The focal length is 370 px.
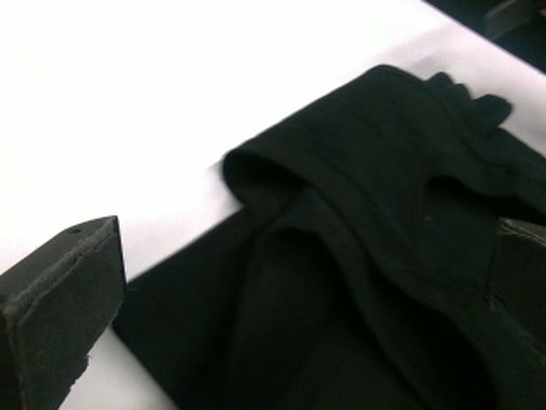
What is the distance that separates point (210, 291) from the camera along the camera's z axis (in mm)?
155

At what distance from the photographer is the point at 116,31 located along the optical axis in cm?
27.0

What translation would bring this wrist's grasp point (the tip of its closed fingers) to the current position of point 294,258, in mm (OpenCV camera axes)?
(0, 16, 51)

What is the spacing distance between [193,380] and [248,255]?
5.5cm

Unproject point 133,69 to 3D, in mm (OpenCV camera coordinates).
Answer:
(-94, -92, 250)

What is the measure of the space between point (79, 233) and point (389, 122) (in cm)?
20.3

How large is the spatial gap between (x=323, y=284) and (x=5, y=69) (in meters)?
0.218

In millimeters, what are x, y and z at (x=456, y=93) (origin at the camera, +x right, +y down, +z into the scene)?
(150, -91, 301)

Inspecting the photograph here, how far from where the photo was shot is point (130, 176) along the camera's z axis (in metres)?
0.195

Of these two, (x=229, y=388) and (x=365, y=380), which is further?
(x=365, y=380)

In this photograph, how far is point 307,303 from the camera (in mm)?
164

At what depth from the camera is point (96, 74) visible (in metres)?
0.235

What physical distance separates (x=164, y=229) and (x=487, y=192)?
221mm

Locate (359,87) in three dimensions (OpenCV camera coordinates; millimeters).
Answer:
(60, -82, 260)

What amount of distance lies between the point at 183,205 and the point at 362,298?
0.329ft

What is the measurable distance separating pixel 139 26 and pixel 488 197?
0.288m

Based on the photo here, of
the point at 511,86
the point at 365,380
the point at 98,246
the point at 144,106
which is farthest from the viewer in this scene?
the point at 511,86

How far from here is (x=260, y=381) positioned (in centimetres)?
14.4

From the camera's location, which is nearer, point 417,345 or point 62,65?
point 417,345

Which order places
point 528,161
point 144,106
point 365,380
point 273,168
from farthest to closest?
point 528,161, point 144,106, point 273,168, point 365,380

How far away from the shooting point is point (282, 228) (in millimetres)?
158

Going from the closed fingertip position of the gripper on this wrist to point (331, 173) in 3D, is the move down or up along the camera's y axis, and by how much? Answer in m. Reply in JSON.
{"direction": "up", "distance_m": 0.023}

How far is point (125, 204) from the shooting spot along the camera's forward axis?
0.603 feet

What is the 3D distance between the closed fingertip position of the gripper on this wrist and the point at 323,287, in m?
0.065

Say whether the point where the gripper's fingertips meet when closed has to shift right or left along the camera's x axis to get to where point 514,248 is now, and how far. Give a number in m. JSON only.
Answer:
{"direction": "right", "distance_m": 0.043}

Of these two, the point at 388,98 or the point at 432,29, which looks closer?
the point at 388,98

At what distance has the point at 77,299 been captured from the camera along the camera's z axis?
0.229 feet
